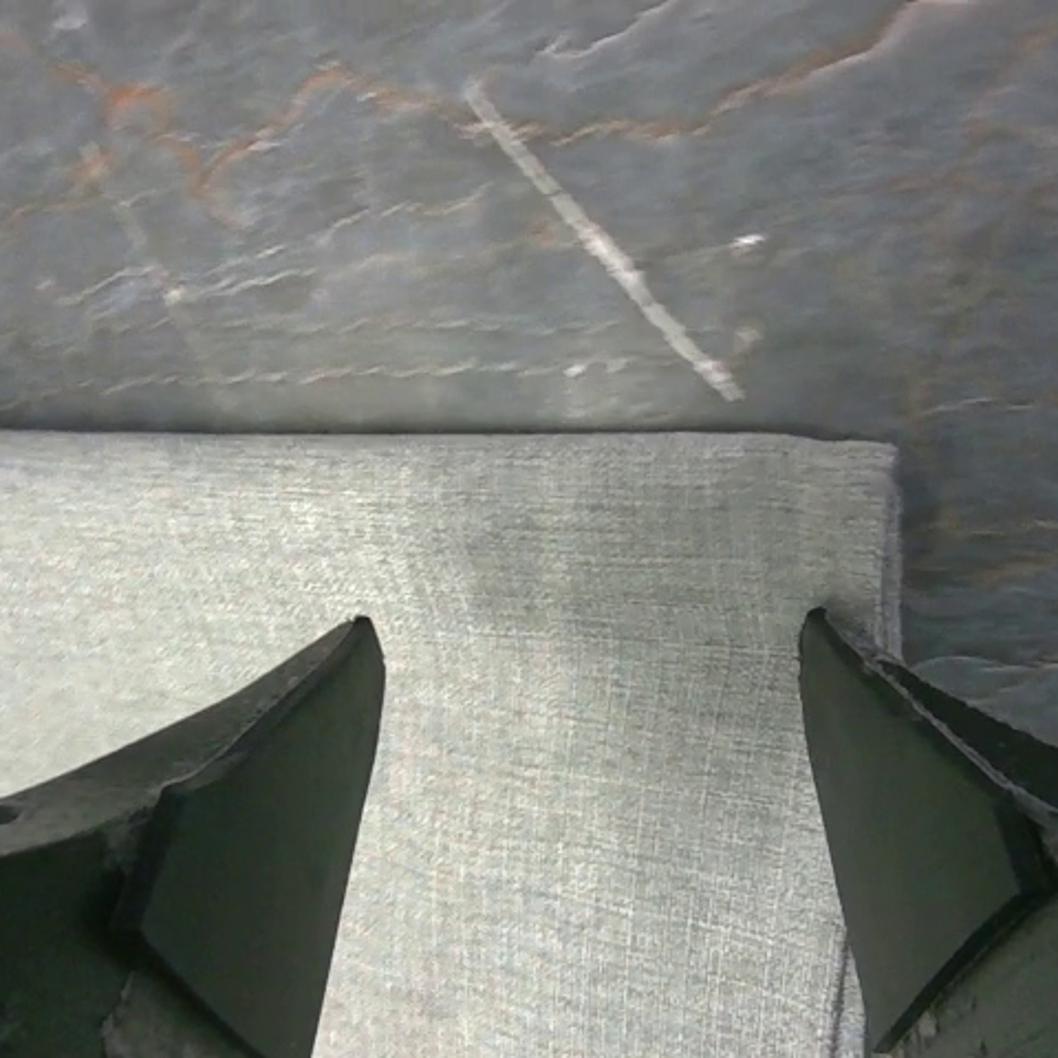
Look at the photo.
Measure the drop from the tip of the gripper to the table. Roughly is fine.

Approx. 2 cm

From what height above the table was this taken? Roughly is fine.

Approx. 15 cm

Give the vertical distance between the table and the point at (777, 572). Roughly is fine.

Approx. 0 cm

